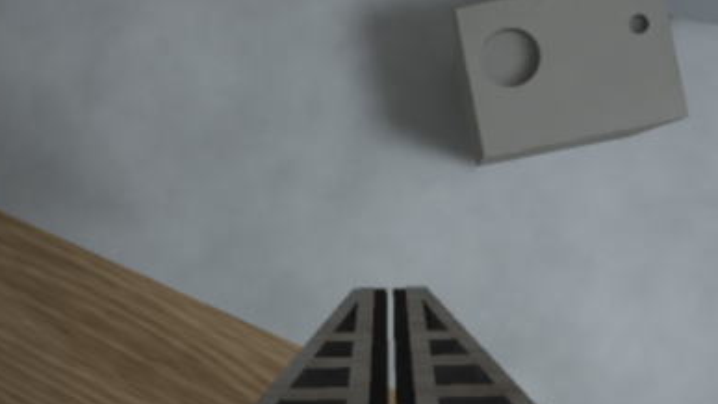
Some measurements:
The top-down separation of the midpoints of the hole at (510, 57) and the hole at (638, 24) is 4 cm.
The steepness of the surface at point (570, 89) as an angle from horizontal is 0°.
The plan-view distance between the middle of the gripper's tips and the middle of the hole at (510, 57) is 7 cm.
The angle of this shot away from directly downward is 8°.
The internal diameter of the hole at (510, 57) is 2 cm.
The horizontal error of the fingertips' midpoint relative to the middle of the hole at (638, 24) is 10 cm.
